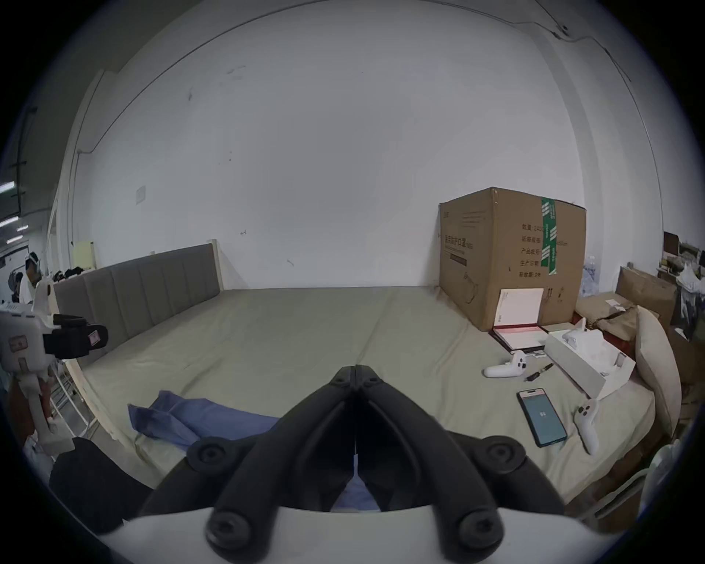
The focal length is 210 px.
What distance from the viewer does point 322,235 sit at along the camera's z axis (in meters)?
1.218

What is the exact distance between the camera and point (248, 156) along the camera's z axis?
112.3 centimetres

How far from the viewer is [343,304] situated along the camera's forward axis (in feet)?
3.202

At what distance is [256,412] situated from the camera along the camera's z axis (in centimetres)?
35.6

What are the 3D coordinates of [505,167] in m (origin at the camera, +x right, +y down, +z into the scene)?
(0.987, -0.742, 0.972)

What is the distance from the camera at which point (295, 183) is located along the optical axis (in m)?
1.151

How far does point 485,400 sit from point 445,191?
1.113m

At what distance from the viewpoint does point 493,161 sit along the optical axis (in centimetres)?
97.9

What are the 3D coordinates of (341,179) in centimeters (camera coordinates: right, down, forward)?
(-6.5, -60.3, 112.3)

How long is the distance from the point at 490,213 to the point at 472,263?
0.236 m

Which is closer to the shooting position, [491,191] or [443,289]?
[491,191]

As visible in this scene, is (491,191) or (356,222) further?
(356,222)

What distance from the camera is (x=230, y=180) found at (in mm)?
1175

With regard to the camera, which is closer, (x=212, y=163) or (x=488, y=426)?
(x=488, y=426)

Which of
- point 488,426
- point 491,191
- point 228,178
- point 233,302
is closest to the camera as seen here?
point 488,426

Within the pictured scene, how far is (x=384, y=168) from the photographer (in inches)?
42.71

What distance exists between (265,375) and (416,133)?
1.386 m

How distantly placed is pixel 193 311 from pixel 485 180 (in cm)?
188.8

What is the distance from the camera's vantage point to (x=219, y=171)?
3.819 feet

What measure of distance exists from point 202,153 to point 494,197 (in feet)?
6.141

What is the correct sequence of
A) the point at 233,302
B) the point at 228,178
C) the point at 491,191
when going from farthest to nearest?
1. the point at 228,178
2. the point at 233,302
3. the point at 491,191

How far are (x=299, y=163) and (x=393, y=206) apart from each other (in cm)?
63.1

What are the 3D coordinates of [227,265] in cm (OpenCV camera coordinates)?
(-90.4, -12.1, 133.5)
